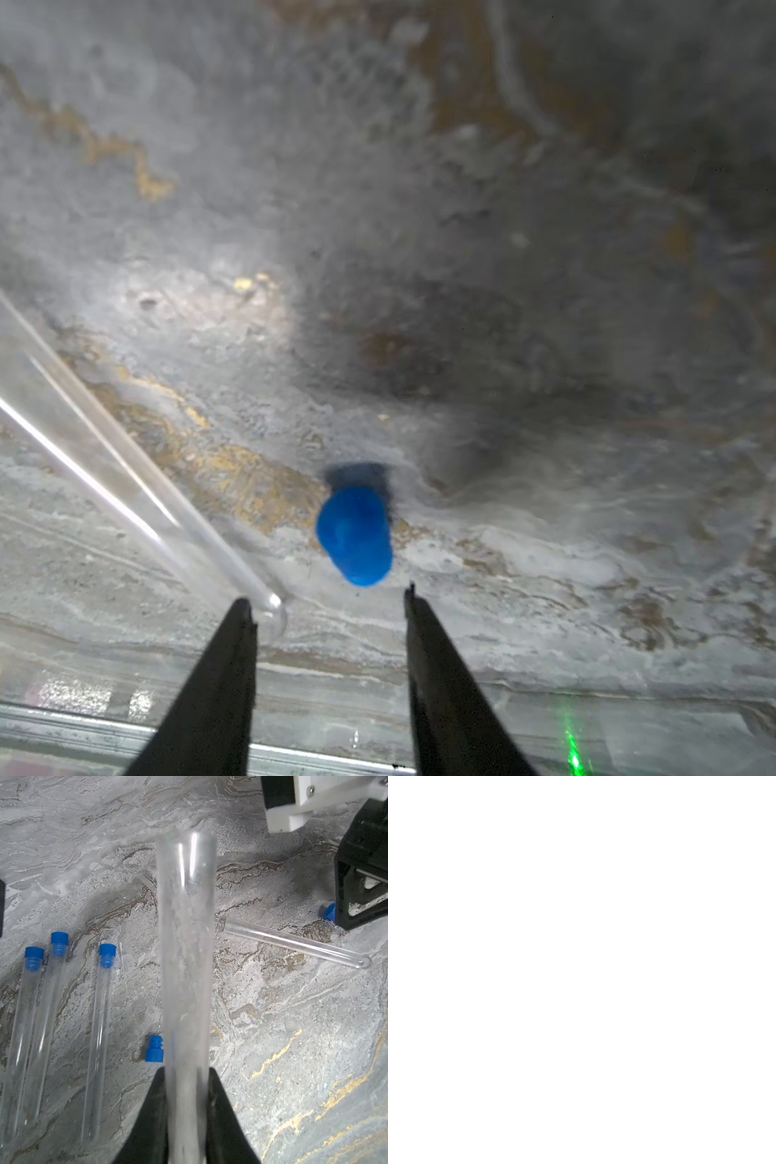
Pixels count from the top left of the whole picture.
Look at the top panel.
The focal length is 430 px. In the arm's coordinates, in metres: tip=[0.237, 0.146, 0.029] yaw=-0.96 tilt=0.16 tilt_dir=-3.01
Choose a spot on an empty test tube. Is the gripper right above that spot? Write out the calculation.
Empty test tube: pixel (40, 375)
Spot straight below the gripper: (344, 587)
Offset right in the image ≈ -0.068 m
Offset up in the image ≈ 0.043 m
Image right, in the arm's axes = (cos(yaw), sin(yaw)) = (cos(-0.96), sin(-0.96)) = (0.574, -0.819)
Image up, in the arm's axes = (-sin(yaw), cos(yaw)) = (0.819, 0.574)
Move = offset right × image right + offset up × image up = -0.068 × (0.574, -0.819) + 0.043 × (0.819, 0.574) = (-0.004, 0.080) m
Target = tip + move = (0.237, 0.146) + (-0.004, 0.080) = (0.233, 0.226) m
Distance to move = √((-0.004)² + 0.080²) = 0.080 m
Lined up (within 0.02 m)? 0.080 ≥ 0.02, so no
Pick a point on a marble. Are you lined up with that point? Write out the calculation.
Marble: pixel (608, 268)
Spot straight below the gripper: (344, 587)
Offset right in the image ≈ 0.040 m
Offset up in the image ≈ 0.070 m
Image right, in the arm's axes = (cos(yaw), sin(yaw)) = (cos(-0.96), sin(-0.96)) = (0.574, -0.819)
Image up, in the arm's axes = (-sin(yaw), cos(yaw)) = (0.819, 0.574)
Move = offset right × image right + offset up × image up = 0.040 × (0.574, -0.819) + 0.070 × (0.819, 0.574) = (0.080, 0.007) m
Target = tip + move = (0.237, 0.146) + (0.080, 0.007) = (0.317, 0.153) m
Distance to move = √(0.080² + 0.007²) = 0.080 m
Lined up (within 0.02 m)? 0.080 ≥ 0.02, so no
